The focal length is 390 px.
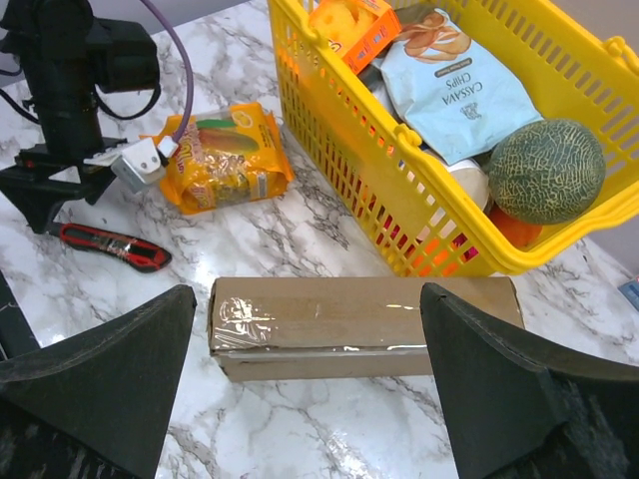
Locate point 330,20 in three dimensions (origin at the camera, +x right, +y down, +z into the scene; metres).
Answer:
(0.011, -0.286, 0.503)

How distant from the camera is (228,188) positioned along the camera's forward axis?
52.3 cm

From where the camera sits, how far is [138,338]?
3.98 inches

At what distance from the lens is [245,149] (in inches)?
20.64

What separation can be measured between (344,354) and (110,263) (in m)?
0.356

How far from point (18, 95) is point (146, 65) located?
349mm

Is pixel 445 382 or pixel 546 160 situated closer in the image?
pixel 445 382

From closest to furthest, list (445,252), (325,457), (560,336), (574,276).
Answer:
(445,252), (325,457), (560,336), (574,276)

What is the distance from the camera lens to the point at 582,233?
309 mm

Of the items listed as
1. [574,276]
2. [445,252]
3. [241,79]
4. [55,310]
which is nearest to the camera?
[445,252]

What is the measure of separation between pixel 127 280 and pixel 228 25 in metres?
0.538

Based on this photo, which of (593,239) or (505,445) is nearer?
(505,445)

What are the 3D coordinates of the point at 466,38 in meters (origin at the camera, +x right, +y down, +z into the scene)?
(0.191, -0.268, 0.512)

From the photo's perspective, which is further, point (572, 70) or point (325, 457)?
point (572, 70)

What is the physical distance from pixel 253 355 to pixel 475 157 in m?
0.377

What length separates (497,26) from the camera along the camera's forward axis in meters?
0.537

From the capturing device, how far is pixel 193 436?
42.6 centimetres

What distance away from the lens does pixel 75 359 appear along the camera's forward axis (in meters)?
0.078

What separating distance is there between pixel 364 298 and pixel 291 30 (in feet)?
1.062

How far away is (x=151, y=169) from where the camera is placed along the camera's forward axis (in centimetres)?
41.3

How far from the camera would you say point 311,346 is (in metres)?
0.301

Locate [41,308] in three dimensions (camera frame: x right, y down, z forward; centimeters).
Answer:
(-34.1, 8.2, 47.0)

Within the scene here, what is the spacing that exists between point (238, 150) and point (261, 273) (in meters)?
0.168
